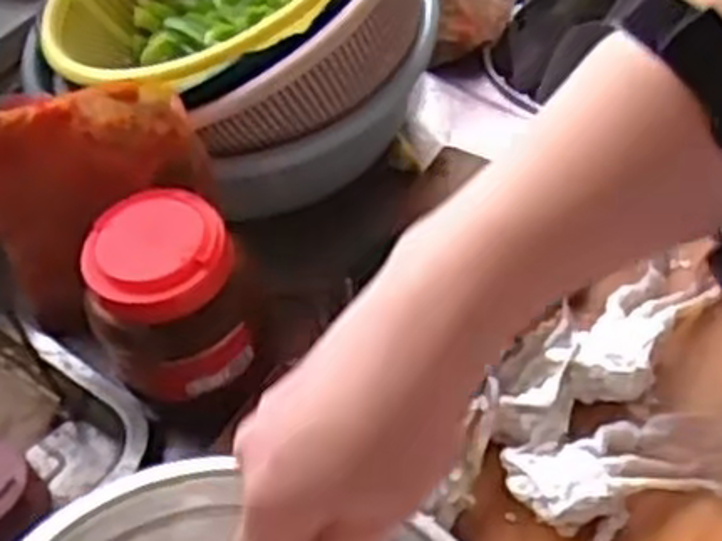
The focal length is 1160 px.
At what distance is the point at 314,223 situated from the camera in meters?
0.705

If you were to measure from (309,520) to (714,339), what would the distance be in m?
0.297

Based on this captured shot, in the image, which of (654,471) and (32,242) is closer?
(654,471)

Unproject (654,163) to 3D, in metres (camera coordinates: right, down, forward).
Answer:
(0.093, -0.034, 0.358)

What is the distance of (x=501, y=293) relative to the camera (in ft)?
1.195

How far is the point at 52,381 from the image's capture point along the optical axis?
652mm

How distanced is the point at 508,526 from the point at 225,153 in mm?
248

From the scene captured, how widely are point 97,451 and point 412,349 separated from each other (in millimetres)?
341

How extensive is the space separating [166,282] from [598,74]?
0.876 ft

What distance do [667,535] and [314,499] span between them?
0.756 ft

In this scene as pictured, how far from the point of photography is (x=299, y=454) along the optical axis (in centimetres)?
38.2

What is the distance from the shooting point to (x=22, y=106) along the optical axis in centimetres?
59.4

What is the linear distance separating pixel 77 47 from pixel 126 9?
0.158 ft

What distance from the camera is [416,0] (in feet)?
2.304

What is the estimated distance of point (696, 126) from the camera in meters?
0.356

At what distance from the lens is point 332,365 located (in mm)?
384

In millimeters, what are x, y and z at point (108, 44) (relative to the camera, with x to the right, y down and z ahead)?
(-160, -145, 741)

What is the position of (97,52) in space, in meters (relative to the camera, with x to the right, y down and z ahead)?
(-0.164, -0.138, 0.732)

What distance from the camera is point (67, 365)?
66.7 cm
